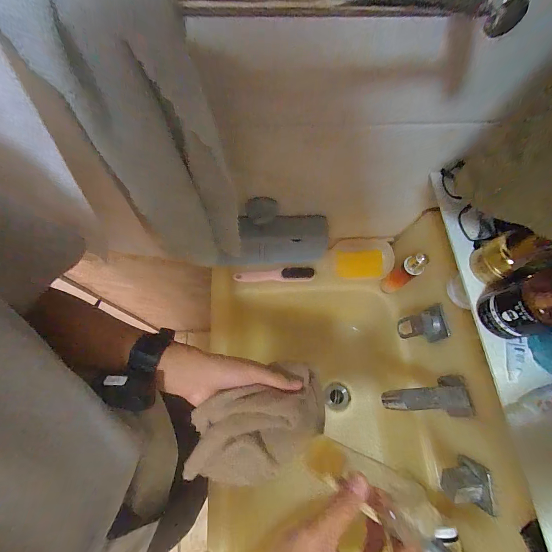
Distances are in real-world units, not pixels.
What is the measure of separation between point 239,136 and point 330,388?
2.009 feet

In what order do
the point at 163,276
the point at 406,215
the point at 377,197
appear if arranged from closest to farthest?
the point at 377,197, the point at 406,215, the point at 163,276

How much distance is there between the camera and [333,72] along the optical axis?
28.3cm

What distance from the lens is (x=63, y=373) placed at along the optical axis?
271mm

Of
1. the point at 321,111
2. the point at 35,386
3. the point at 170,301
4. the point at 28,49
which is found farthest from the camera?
the point at 170,301

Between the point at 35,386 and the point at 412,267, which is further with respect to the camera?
the point at 412,267

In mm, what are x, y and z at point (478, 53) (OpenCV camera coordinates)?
(203, -223, 284)

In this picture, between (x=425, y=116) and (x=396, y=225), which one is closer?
(x=425, y=116)

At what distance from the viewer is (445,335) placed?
499 millimetres

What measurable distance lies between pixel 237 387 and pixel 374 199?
14.89 inches

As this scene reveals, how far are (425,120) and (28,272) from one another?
510 millimetres

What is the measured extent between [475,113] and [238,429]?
1.547 ft

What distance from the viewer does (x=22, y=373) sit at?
0.763 ft

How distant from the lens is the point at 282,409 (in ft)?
1.034

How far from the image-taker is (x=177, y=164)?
0.293 meters

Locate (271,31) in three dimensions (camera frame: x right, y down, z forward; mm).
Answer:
(-3, -185, 214)

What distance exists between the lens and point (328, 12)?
197 millimetres

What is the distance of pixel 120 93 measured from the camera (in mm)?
223

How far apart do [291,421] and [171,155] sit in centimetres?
30.9

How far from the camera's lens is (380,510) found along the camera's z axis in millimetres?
226

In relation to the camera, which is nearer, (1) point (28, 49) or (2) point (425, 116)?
(1) point (28, 49)

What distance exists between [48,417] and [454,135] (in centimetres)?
55.6

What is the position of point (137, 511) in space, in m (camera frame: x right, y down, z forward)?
(-0.170, 0.289, 0.348)
